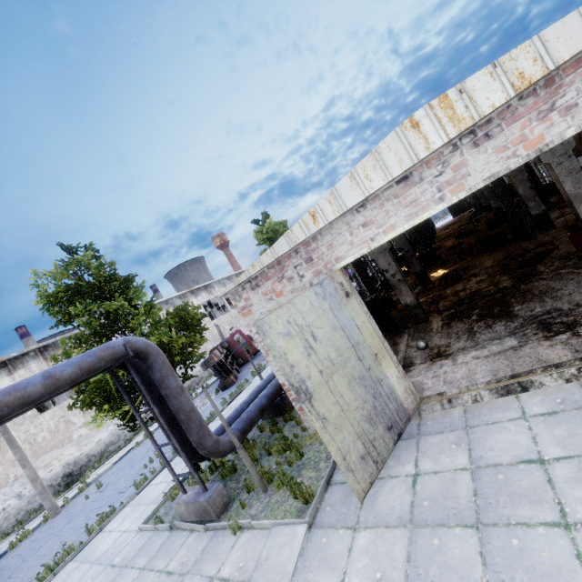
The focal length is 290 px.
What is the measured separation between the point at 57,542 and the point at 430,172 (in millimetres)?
18925

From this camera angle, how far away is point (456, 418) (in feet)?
20.2

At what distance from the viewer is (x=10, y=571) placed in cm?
1198

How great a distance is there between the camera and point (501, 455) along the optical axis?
191 inches

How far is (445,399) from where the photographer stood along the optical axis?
6.79m

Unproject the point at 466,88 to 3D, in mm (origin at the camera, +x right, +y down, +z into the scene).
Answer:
(2973, -3436, 4941)

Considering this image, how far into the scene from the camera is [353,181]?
614cm

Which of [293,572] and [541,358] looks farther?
[541,358]

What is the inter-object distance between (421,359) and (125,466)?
18156mm

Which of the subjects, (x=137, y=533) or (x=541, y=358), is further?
(x=137, y=533)

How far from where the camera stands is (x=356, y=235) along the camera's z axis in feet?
21.9

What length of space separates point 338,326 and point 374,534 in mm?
3608

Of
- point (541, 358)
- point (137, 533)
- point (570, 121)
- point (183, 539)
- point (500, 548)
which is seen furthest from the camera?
point (137, 533)

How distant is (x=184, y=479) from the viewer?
1078 centimetres

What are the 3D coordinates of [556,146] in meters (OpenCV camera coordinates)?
(7.98, -4.34, 8.77)

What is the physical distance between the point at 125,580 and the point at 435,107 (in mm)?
12648

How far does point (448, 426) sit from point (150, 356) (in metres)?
7.57

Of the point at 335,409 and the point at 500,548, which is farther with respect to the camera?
the point at 335,409

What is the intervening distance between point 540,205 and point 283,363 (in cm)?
1571

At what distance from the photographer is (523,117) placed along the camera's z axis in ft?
16.1

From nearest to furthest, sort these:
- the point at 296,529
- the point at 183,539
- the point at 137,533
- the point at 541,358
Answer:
the point at 296,529, the point at 541,358, the point at 183,539, the point at 137,533

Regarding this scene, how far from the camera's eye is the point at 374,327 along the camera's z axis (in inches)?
277

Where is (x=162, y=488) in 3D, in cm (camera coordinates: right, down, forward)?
(-498, 766, 1127)
